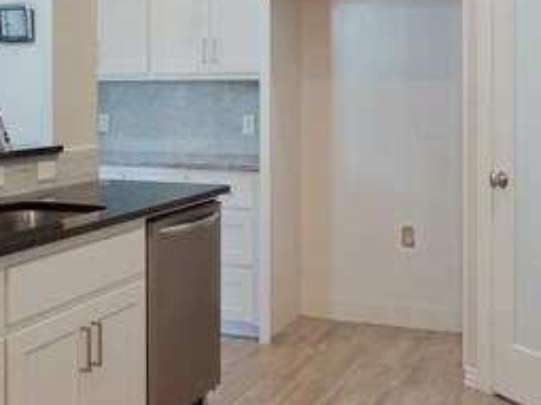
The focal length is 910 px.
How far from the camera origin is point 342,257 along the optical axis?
539cm

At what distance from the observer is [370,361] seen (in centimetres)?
458

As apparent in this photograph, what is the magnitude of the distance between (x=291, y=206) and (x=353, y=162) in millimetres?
451

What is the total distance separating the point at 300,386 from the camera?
13.7 feet

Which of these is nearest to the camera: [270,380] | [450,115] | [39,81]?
[39,81]

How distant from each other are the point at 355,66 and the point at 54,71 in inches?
84.6

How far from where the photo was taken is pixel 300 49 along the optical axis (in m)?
5.31

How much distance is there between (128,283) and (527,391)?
1.80m

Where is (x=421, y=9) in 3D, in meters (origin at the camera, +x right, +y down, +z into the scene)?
(0.82, -1.06, 5.10)

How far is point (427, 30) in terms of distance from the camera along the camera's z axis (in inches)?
201

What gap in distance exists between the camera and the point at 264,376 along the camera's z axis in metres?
4.32

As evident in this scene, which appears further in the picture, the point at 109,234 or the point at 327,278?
the point at 327,278

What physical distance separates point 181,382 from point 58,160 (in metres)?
1.02

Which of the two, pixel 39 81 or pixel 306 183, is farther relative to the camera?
pixel 306 183

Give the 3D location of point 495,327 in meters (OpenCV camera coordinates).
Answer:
(0.95, 0.53, 4.02)

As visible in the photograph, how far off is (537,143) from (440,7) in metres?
1.51

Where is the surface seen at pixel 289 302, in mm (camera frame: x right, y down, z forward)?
(102, 569, 5271)

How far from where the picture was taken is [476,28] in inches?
158

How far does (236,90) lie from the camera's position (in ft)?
17.8

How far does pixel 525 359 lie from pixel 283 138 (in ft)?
5.89

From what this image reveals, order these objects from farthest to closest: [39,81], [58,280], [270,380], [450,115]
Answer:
[450,115] → [270,380] → [39,81] → [58,280]

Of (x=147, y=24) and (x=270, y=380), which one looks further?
(x=147, y=24)

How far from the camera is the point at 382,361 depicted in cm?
458
